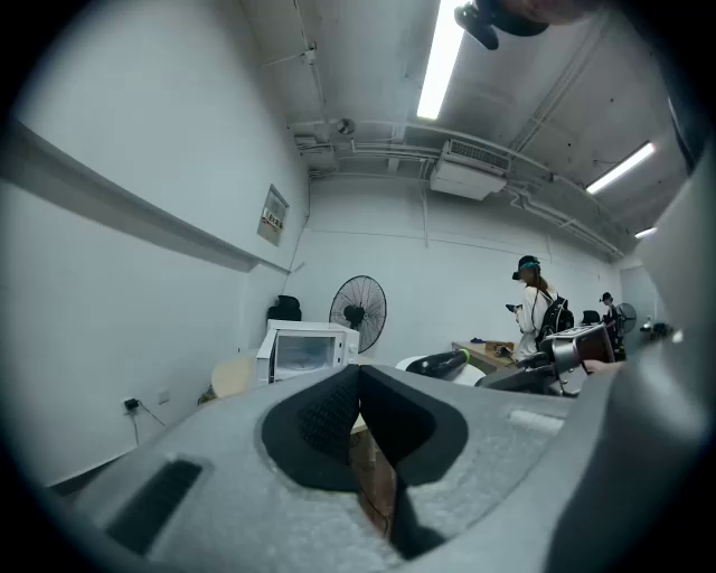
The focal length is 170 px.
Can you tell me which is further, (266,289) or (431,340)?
(431,340)

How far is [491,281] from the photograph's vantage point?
2155 millimetres

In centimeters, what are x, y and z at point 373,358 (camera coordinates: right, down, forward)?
(19.7, 98.5, 207.7)

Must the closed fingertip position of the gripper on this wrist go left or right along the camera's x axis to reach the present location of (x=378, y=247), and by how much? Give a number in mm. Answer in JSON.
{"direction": "right", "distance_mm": 276}

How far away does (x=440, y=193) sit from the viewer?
234.3cm

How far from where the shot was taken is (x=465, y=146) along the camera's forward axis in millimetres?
1443

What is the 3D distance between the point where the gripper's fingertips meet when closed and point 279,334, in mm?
688

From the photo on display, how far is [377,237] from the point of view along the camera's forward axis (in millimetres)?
2292

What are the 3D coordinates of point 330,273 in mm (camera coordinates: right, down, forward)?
(-366, -125, 2241)

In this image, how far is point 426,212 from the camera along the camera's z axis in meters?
2.272

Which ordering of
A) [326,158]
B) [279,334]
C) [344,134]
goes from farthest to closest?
[326,158], [344,134], [279,334]

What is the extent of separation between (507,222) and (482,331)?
193.3cm

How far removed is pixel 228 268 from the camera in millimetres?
1246

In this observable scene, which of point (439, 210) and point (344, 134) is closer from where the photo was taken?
point (344, 134)

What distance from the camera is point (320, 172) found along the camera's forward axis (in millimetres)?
2245

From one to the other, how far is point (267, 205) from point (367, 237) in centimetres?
131.7

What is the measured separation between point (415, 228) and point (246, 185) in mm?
2094

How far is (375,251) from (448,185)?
1.420 m

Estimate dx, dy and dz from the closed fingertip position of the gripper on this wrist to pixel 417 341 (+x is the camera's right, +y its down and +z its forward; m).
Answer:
(0.779, 0.723, 1.975)

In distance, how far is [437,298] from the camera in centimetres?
215.1

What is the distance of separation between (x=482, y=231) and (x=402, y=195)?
140.2cm

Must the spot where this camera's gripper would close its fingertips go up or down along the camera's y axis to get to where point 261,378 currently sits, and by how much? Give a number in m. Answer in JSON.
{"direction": "down", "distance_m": 0.175}

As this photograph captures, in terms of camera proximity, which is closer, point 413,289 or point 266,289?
point 266,289

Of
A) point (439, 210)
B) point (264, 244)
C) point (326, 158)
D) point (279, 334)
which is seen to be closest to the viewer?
point (279, 334)

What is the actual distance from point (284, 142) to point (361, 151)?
3.190 ft

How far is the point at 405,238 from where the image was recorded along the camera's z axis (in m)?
2.277

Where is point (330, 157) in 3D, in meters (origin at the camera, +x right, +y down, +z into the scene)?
(-0.374, -1.726, 1.992)
